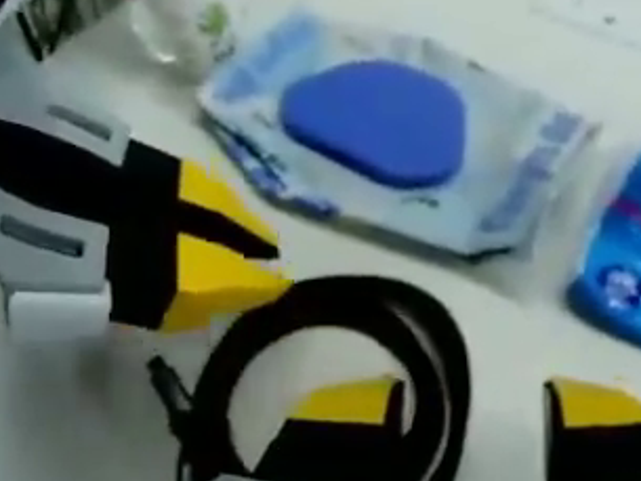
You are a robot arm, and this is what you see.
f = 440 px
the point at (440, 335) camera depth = 6.2 in
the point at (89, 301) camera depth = 4.2 in
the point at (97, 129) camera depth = 5.5 in
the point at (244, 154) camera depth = 9.2 in
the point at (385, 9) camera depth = 12.4 in
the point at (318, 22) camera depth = 11.1 in
